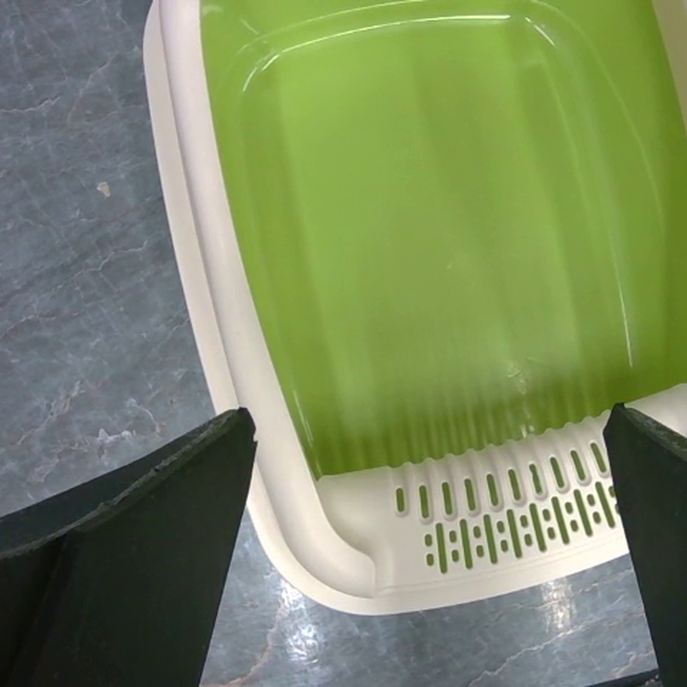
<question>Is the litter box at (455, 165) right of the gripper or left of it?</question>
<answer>right</answer>
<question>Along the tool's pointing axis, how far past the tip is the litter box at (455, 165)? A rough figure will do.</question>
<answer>27 cm</answer>
